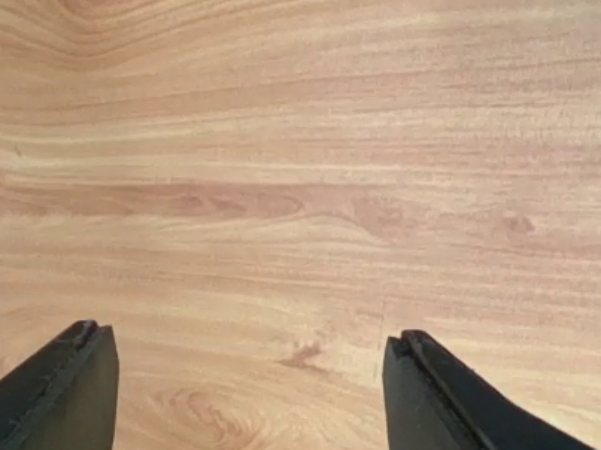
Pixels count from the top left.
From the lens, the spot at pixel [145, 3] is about 35 centimeters away.
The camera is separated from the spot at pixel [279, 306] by 37 centimeters.
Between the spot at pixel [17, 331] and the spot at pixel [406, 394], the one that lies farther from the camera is the spot at pixel [17, 331].
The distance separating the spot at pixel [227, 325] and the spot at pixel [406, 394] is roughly 27 centimeters.
